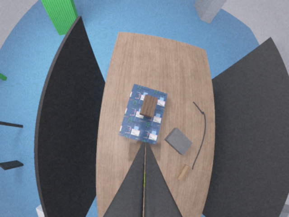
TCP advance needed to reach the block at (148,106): 10.6 in
